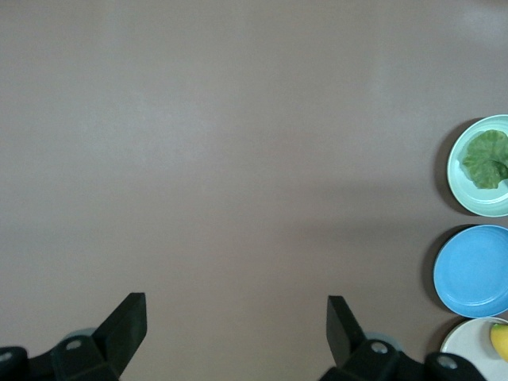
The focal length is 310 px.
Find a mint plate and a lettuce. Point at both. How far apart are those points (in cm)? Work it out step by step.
Mint plate: at (454, 178), depth ≈ 60.6 cm
Lettuce: at (485, 159), depth ≈ 59.7 cm
Gap across the image ≈ 6.7 cm
Depth gap = 60.6 - 59.7 = 0.9 cm
Distance = √(gap across the image² + depth gap²) = √(6.7² + 0.9²) = 6.8 cm
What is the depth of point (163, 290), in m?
0.639
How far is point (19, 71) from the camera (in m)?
0.584
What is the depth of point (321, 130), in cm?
60.4
